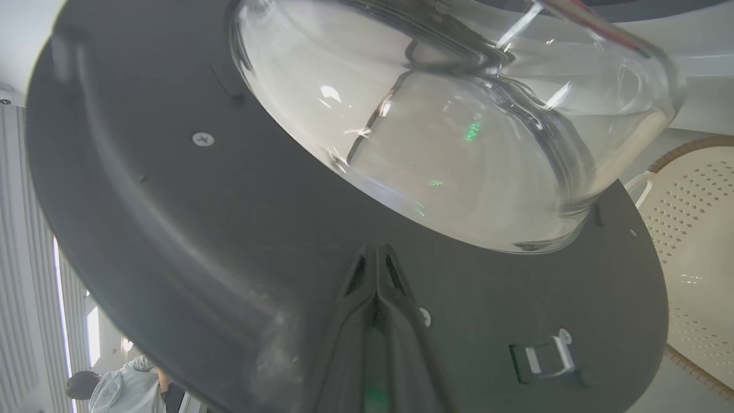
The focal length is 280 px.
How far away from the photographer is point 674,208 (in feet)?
1.167

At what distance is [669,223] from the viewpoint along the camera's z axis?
36.0 centimetres

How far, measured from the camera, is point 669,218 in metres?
0.359

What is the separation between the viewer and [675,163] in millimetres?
332
